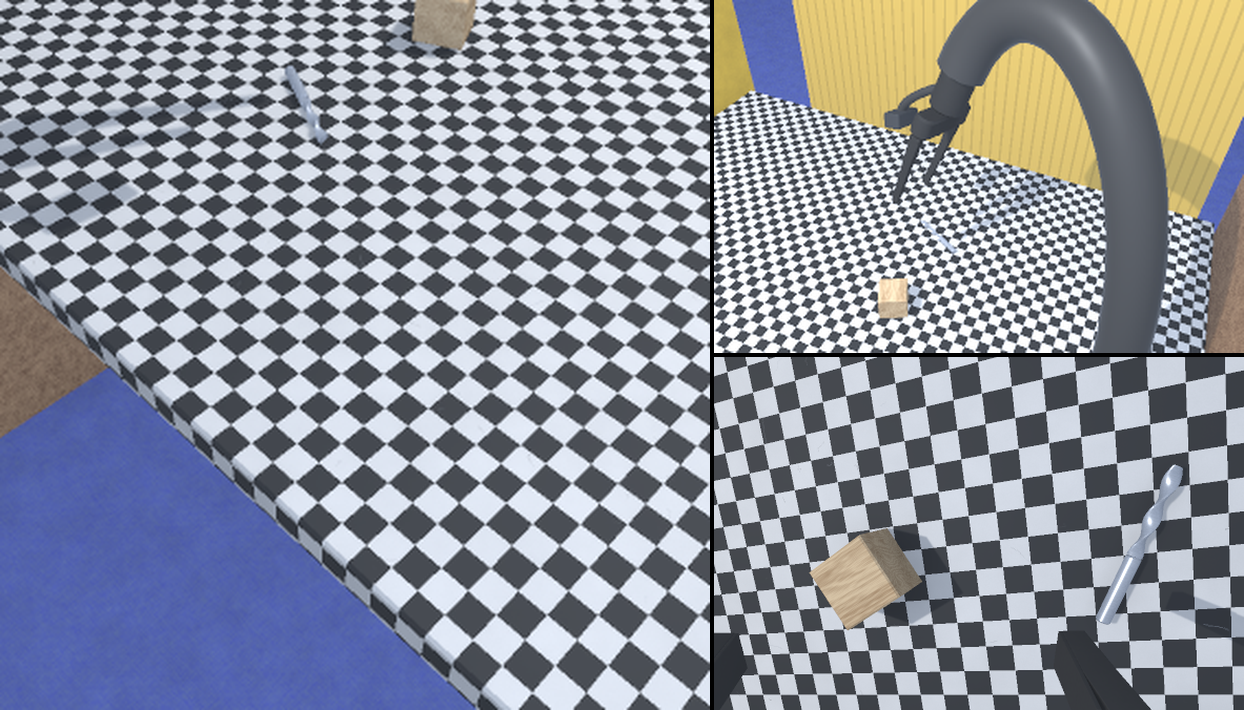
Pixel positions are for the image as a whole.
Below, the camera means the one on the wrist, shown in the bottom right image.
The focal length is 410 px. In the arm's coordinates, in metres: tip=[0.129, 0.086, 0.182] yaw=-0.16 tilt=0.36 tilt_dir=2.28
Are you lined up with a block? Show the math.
Block: at (865, 577)
Spot straight below the gripper: (999, 547)
Gap right in the picture: about -0.078 m
Gap up in the picture: about -0.015 m
Picture right, in the arm's axes = (cos(yaw), sin(yaw)) = (cos(-0.16), sin(-0.16)) = (0.987, -0.159)
Picture up, in the arm's axes = (-sin(yaw), cos(yaw)) = (0.159, 0.987)
Move = gap right * picture right + gap up * picture up = -0.078 * (0.987, -0.159) + (-0.015) * (0.159, 0.987) = (-0.079, -0.002) m
Goal = tip + move = (0.129, 0.086) + (-0.079, -0.002) = (0.050, 0.084) m
Distance to move = sqrt((-0.079)^2 + (-0.002)^2) = 0.079 m
Lined up (within 0.02 m)? 0.079 >= 0.02, so no
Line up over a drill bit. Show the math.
Drill bit: at (1138, 547)
Spot straight below the gripper: (999, 547)
Gap right in the picture: about 0.085 m
Gap up in the picture: about 0.004 m
Picture right, in the arm's axes = (cos(yaw), sin(yaw)) = (cos(-0.16), sin(-0.16)) = (0.987, -0.159)
Picture up, in the arm's axes = (-sin(yaw), cos(yaw)) = (0.159, 0.987)
Move = gap right * picture right + gap up * picture up = 0.085 * (0.987, -0.159) + 0.004 * (0.159, 0.987) = (0.085, -0.010) m
Goal = tip + move = (0.129, 0.086) + (0.085, -0.010) = (0.214, 0.076) m
Distance to move = sqrt(0.085^2 + (-0.010)^2) = 0.086 m
Lined up to begin with (within 0.02 m)? 0.086 >= 0.02, so no
